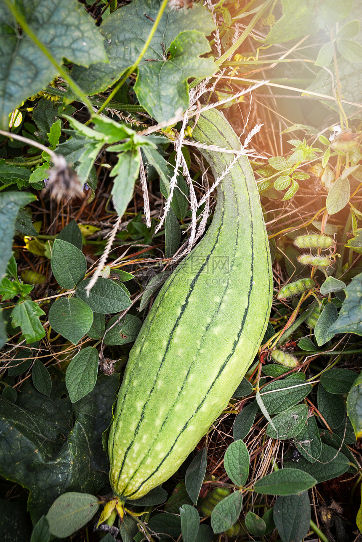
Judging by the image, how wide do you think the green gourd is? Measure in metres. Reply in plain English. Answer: Maybe 0.101 meters.
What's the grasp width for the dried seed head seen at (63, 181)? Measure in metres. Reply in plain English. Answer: Looks like 0.027 meters.
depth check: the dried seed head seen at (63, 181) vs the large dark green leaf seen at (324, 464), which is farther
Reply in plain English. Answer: I think the large dark green leaf.
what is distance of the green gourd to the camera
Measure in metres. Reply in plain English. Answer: Close to 0.361 meters.
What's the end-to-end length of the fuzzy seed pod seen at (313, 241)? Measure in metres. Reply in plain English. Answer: 0.040 meters end to end.
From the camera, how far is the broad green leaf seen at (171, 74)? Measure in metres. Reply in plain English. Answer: I'd say 0.342 meters.
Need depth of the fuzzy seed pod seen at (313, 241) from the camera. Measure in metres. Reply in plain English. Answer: 0.424 meters from the camera.
